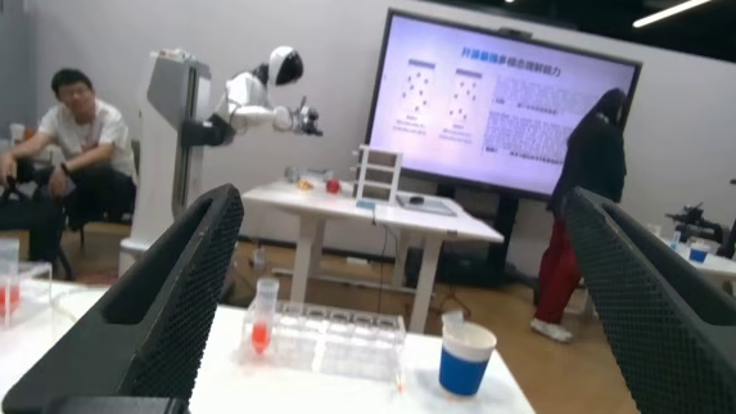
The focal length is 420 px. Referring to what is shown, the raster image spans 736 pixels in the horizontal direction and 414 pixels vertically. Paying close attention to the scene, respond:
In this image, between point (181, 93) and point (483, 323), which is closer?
point (181, 93)

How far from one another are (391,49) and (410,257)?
1561 millimetres

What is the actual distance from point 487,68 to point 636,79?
1141 mm

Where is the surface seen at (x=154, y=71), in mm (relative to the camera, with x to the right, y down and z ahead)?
(-1072, -680, 2112)

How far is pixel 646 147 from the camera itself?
11.335ft

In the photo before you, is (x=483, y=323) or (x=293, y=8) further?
(x=293, y=8)

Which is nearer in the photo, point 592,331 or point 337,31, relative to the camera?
point 592,331

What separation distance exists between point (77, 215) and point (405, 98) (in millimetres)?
2452

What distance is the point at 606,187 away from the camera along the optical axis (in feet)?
8.743

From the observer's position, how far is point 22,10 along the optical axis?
3059 mm

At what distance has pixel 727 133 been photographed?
341.7cm

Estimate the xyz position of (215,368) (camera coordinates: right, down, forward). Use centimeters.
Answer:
(-21.7, 22.9, 58.6)

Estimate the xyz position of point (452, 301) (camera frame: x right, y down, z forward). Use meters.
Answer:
(0.613, 0.683, 2.995)

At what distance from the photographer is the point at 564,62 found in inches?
121.55

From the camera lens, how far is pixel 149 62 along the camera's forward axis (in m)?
2.103

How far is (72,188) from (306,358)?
228.5cm

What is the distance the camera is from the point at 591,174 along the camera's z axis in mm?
2675

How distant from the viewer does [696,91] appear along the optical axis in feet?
11.047

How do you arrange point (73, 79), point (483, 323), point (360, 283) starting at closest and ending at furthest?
point (73, 79) < point (483, 323) < point (360, 283)

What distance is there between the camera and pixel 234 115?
75.18 inches

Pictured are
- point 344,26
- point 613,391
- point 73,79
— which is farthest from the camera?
point 344,26

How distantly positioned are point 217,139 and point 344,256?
1780 millimetres

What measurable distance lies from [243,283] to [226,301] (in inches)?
12.19
